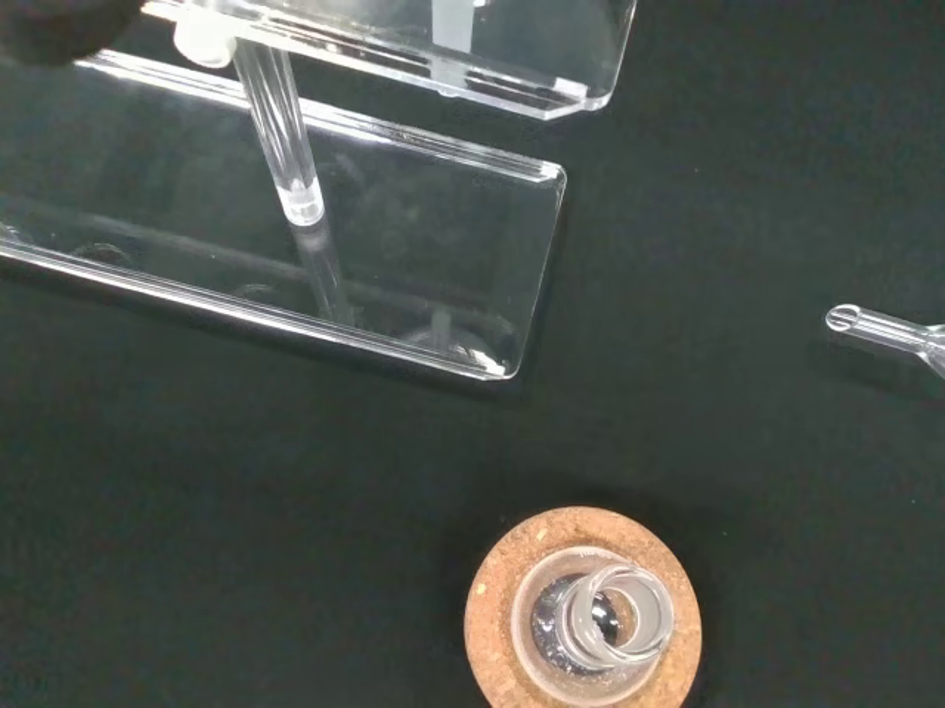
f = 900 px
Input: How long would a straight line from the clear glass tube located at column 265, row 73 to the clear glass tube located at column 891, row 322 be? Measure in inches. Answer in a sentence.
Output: A straight line from the clear glass tube located at column 265, row 73 to the clear glass tube located at column 891, row 322 would be 10.0 inches long.
